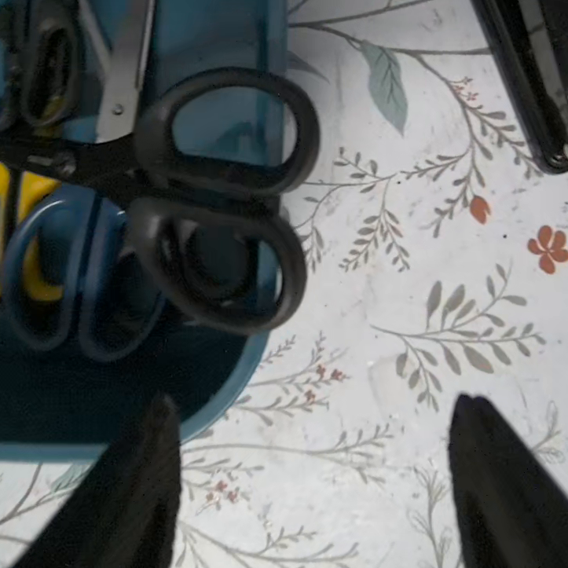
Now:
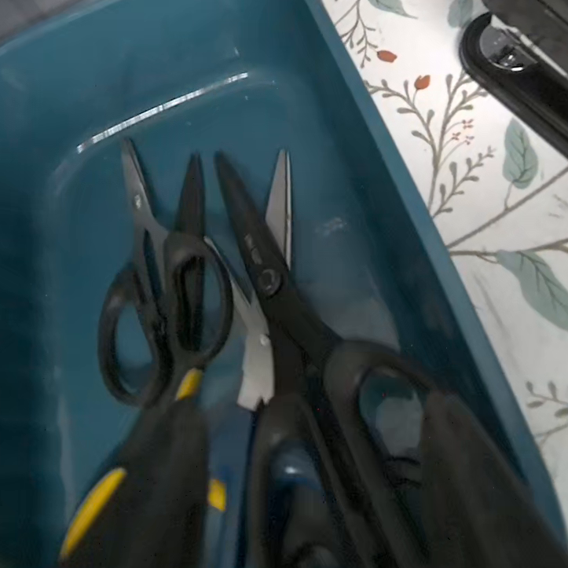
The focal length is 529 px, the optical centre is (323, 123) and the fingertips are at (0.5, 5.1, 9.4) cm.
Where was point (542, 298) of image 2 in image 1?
[382, 91]
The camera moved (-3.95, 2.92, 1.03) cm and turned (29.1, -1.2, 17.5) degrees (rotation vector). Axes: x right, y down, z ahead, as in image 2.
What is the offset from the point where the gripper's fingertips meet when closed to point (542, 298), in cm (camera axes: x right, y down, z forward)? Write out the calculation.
In image 1: (382, 91)
Lens distortion: small
With the camera's turn undone = (382, 91) rotated by (-29.1, 1.2, -17.5) degrees = (430, 351)
Disparity in x = 430 - 542 = -112 px
Pixels from centre = 430 - 323 = 107 px
Depth = (focal length * move right - pixels from centre * move ahead) / disparity = (529 * (-3.95) - 107 * 1.03) / (-112) = (-2089.55 - 110.21) / (-112) = -2199.76 / (-112) = 19.6 cm
Right of the camera: about 8.1 cm
Down from the camera: about 6.1 cm
Offset = (right, down, depth) - fingertips = (8.1, 6.1, 19.6) - (0.5, 5.1, 9.4) = (7.6, 1.0, 10.2) cm
Between the fingers? no
